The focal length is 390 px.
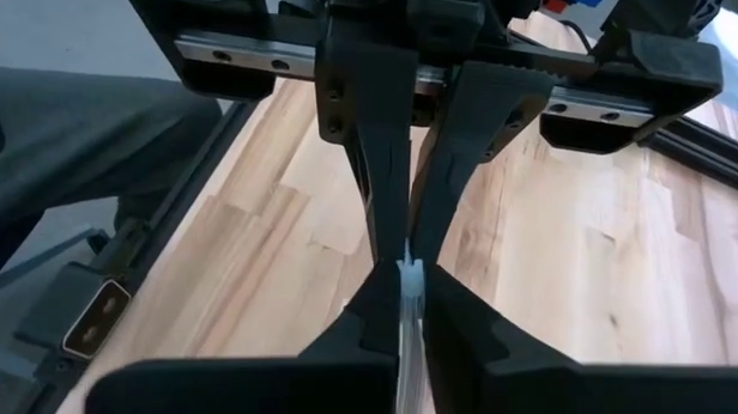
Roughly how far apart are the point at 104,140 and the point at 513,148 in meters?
0.510

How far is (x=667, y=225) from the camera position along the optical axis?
451 mm

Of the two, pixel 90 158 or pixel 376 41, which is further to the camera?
pixel 90 158

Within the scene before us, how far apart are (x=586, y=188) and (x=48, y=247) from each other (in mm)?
1143

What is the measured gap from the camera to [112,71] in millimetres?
1334

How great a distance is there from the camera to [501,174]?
417 millimetres

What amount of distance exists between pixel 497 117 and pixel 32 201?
22.80 inches

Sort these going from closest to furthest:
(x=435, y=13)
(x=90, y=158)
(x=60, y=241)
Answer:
(x=435, y=13) → (x=90, y=158) → (x=60, y=241)

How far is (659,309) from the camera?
1.283 feet

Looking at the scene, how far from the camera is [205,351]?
26.9cm

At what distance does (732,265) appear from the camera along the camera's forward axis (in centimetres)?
44.9

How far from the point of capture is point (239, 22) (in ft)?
0.429

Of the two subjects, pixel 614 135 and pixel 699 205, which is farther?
pixel 699 205

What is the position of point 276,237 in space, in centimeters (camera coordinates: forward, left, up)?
(31.9, 7.6, -2.5)

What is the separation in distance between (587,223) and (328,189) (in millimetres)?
286

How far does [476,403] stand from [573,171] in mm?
454

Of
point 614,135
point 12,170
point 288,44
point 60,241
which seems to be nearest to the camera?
point 288,44

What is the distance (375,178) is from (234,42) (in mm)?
69

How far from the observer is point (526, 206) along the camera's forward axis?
0.406 meters

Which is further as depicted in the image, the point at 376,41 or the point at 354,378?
the point at 376,41

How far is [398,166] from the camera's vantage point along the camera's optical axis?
0.115 m

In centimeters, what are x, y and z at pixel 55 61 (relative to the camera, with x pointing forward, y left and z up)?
(129.8, 103.9, 48.3)

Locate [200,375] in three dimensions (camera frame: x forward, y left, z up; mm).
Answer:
(34, 15, -15)
